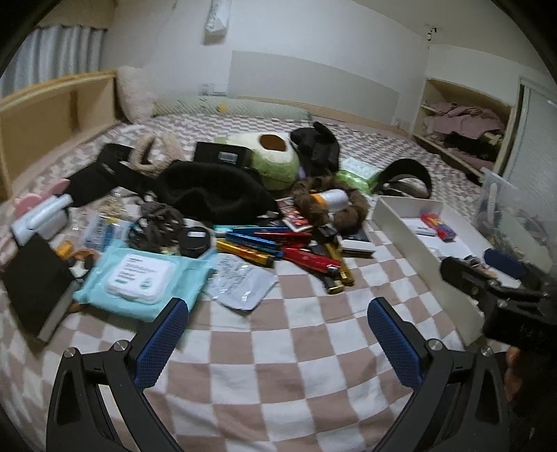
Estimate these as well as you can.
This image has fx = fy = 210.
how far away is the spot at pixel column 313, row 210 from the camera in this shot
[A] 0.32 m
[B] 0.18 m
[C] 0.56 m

[A]

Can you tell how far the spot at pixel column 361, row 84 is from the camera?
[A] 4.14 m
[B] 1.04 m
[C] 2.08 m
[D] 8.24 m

[B]

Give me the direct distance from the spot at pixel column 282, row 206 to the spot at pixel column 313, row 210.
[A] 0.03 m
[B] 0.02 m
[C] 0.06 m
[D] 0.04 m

[C]

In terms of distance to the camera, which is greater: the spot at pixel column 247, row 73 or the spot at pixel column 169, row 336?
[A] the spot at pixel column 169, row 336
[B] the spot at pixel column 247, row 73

[B]

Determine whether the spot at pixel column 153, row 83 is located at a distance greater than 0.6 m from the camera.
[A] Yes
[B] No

[A]

